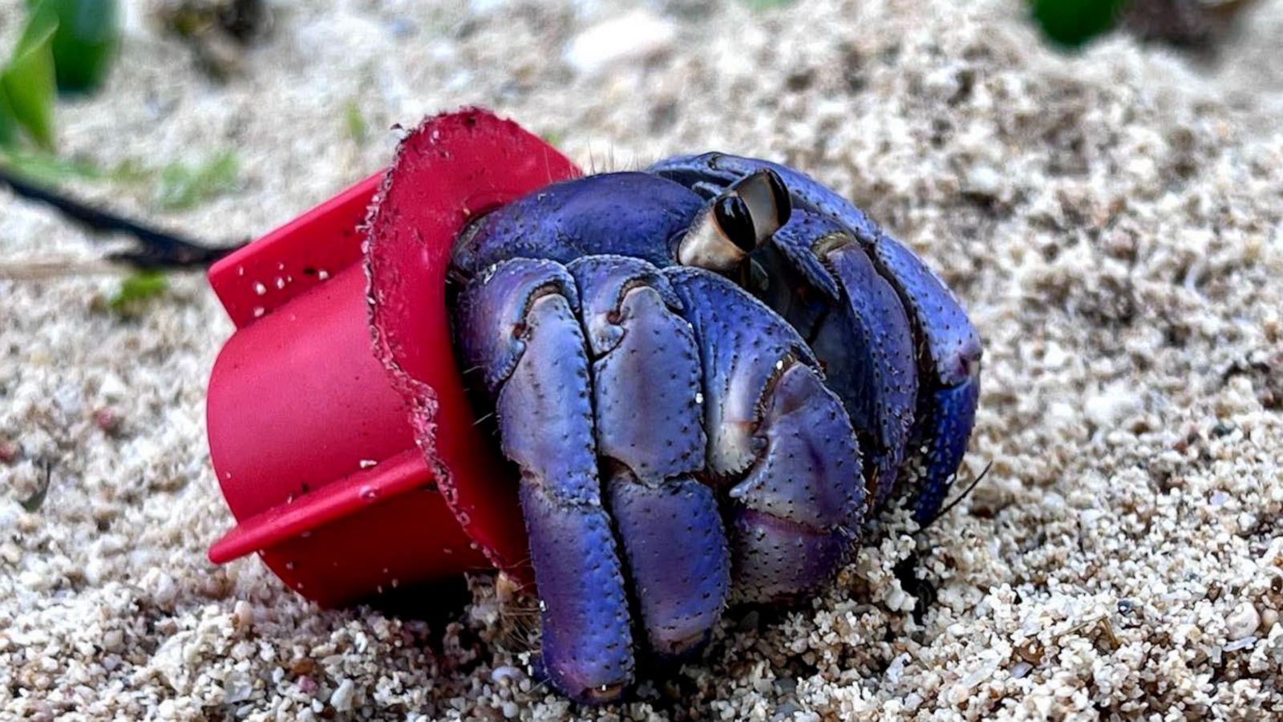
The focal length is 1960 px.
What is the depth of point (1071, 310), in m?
0.20
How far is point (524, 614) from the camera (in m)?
0.15
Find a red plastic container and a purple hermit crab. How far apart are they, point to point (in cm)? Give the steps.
Red plastic container: at (369, 375), depth ≈ 14.9 cm
Purple hermit crab: at (703, 392), depth ≈ 14.1 cm
Gap in the image plane ≈ 2.5 cm
Depth gap = 14.9 - 14.1 = 0.8 cm
Distance = √(gap in the image plane² + depth gap²) = √(2.5² + 0.8²) = 2.6 cm
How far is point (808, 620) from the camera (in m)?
0.15
